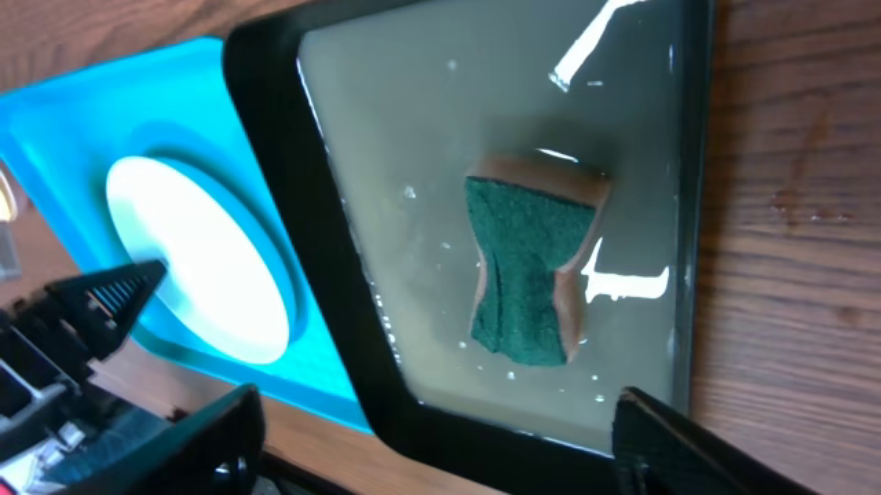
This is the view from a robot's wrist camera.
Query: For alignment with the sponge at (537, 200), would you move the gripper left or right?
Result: right
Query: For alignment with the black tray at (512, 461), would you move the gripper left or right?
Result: right
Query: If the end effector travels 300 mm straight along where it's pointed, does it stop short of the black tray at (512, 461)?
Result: No
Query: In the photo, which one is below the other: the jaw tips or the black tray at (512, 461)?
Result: The black tray at (512, 461)
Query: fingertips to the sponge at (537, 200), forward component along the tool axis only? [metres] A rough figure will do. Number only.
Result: 0.09
